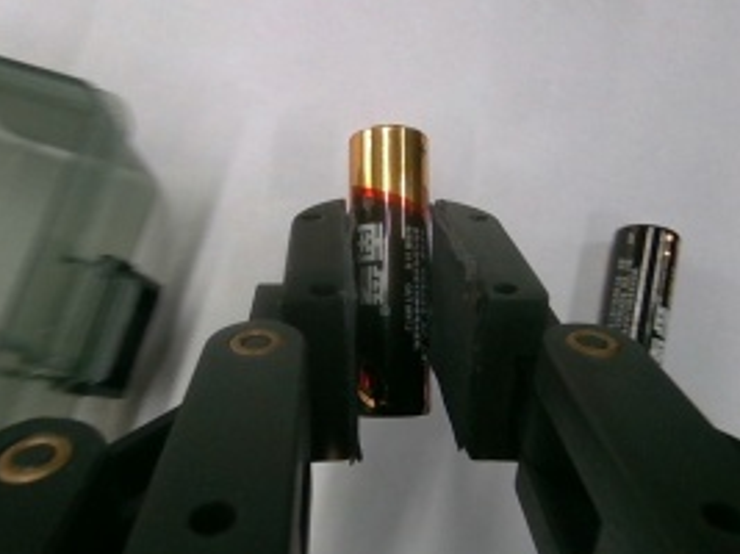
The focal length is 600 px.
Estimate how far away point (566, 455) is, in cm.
7.9
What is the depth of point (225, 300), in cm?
14.1
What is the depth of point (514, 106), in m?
0.15
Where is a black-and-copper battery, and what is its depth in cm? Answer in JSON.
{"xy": [389, 148], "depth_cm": 9.6}
